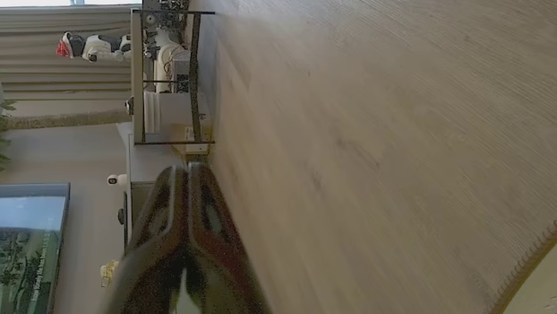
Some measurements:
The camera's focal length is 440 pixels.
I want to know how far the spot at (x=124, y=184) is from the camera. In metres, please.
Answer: ~2.55 m
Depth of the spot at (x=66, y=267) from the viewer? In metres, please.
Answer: ~2.20 m
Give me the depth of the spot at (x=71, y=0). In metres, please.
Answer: ~3.24 m
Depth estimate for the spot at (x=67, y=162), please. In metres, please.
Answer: ~2.79 m
